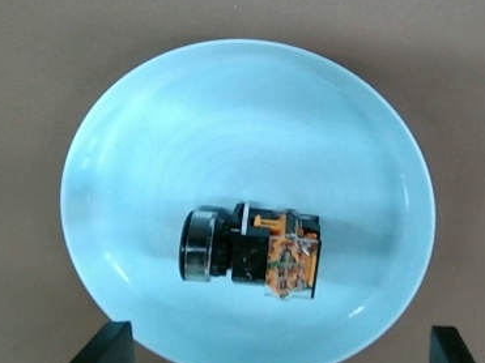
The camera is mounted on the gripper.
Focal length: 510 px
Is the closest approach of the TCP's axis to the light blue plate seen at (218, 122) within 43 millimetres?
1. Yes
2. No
2. No

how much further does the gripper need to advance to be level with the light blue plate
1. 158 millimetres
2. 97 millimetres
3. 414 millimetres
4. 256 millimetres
2. 97 millimetres

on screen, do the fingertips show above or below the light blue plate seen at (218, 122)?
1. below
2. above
1. below

